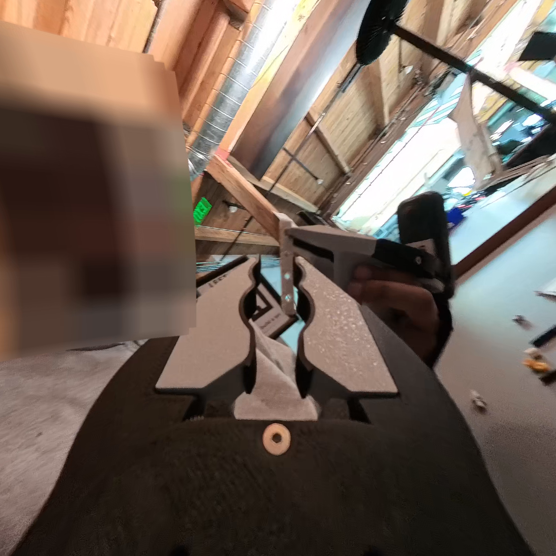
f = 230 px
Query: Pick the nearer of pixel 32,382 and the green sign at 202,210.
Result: In the comparison between pixel 32,382 and the green sign at 202,210, the closer to the camera is pixel 32,382.
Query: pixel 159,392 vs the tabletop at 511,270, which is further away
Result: Of pixel 159,392 and the tabletop at 511,270, the more remote from the camera is the tabletop at 511,270.
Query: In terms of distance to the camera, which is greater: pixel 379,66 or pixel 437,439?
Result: Checking pixel 379,66 against pixel 437,439, the farther from the camera turns out to be pixel 379,66.
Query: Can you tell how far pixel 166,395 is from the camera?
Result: Pixel 166,395 appears at a camera distance of 6.2 cm.
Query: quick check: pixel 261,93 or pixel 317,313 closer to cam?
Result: Comparing how far pixel 261,93 and pixel 317,313 are from the camera, the nearer is pixel 317,313.
